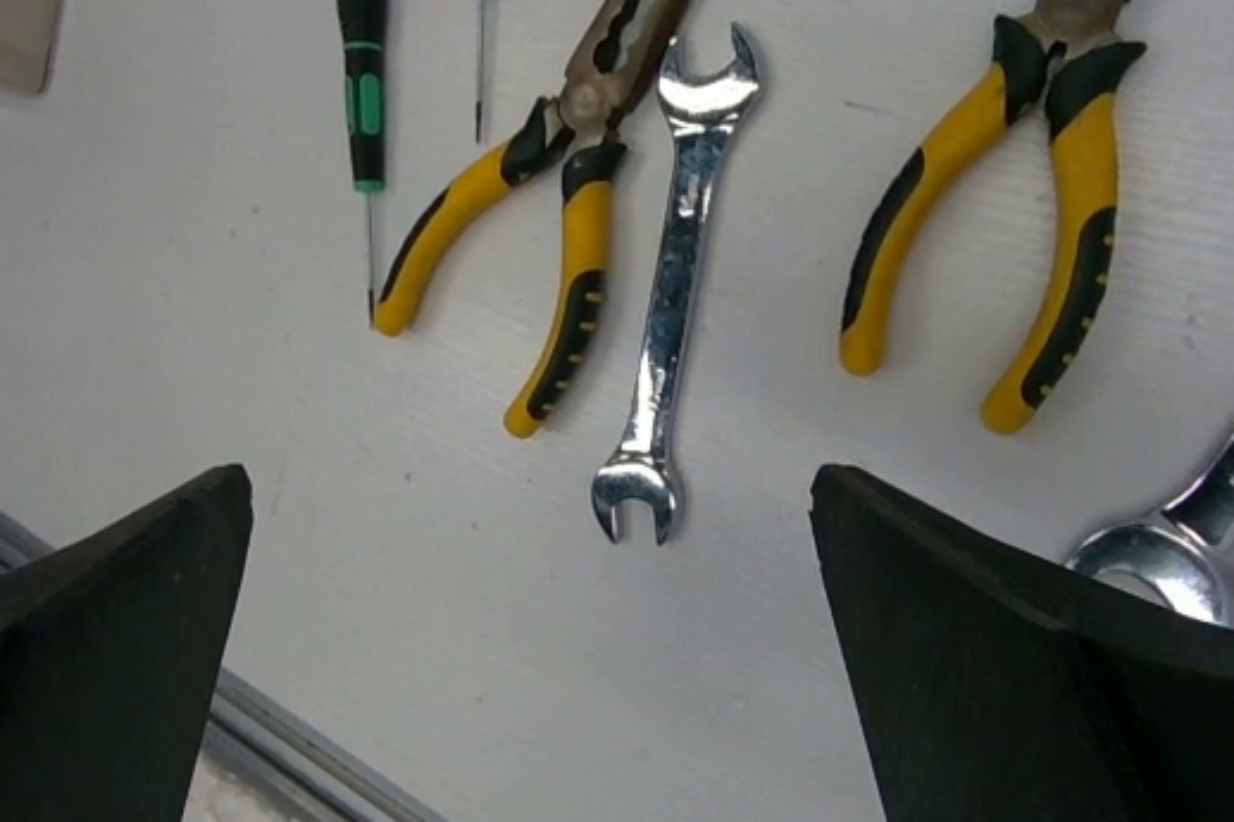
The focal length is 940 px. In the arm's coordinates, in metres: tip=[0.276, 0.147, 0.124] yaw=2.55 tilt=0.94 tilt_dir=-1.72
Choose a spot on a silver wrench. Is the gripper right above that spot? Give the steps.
Silver wrench: pixel (682, 301)
Spot straight below the gripper: (772, 411)
Gap right in the picture ≈ -0.025 m
Gap up in the picture ≈ 0.032 m
Picture right, in the arm's axes = (cos(yaw), sin(yaw)) = (cos(2.55), sin(2.55)) = (-0.830, 0.558)
Picture up, in the arm's axes = (-sin(yaw), cos(yaw)) = (-0.558, -0.830)
Move = gap right × picture right + gap up × picture up = -0.025 × (-0.830, 0.558) + 0.032 × (-0.558, -0.830) = (0.003, -0.041) m
Goal = tip + move = (0.276, 0.147) + (0.003, -0.041) = (0.279, 0.106) m
Distance to move = √(0.003² + (-0.041)²) = 0.041 m
Lined up (within 0.02 m)? 0.041 ≥ 0.02, so no
